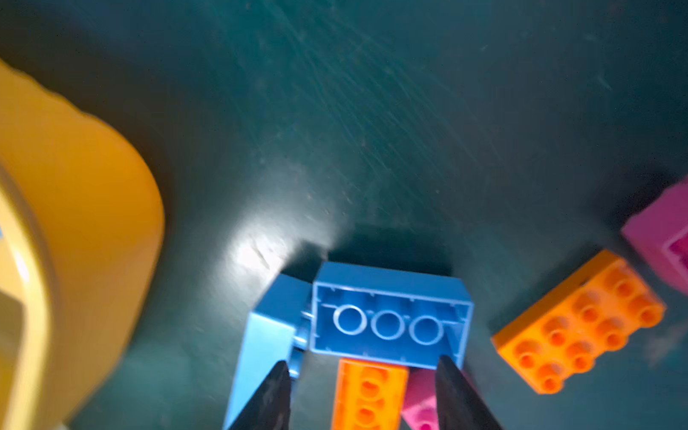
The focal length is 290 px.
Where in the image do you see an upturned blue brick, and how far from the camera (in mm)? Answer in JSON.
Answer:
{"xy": [390, 316], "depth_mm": 125}

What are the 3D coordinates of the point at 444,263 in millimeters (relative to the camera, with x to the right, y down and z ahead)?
(48, 21, 133)

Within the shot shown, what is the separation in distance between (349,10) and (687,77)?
13.2 centimetres

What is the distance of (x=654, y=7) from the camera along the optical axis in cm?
9.9

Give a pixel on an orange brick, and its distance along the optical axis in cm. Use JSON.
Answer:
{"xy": [366, 413], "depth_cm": 15.0}

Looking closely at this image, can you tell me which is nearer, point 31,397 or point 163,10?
point 31,397

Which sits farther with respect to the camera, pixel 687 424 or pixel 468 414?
pixel 687 424

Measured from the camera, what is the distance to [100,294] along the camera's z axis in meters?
0.106

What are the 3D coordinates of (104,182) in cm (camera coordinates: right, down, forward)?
(-8.5, -1.1, 10.6)

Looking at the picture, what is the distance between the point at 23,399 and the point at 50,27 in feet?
0.437

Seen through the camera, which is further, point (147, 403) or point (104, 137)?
point (147, 403)

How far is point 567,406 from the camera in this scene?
0.480 feet

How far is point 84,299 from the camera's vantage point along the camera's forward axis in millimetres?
97

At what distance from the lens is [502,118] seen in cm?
11.4

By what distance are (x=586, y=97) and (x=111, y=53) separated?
196mm

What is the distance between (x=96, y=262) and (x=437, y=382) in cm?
11.8

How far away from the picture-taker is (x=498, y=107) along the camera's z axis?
11.3 centimetres

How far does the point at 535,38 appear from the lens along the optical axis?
0.347 feet

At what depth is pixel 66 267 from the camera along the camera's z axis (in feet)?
0.287
